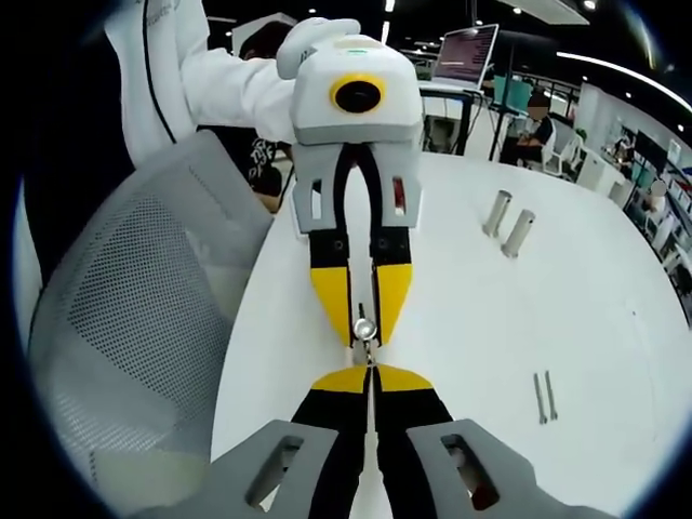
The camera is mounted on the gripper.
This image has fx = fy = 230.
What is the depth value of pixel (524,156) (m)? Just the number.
1.573
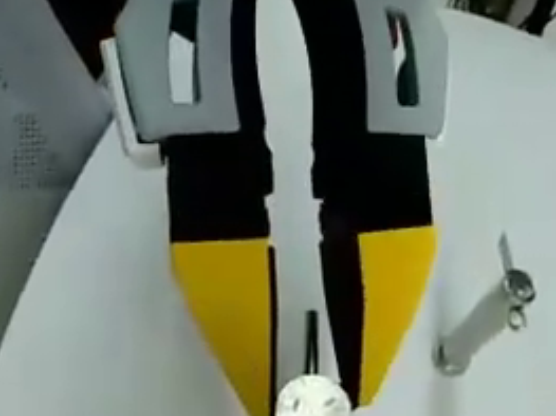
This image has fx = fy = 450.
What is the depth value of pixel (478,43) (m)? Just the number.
0.387
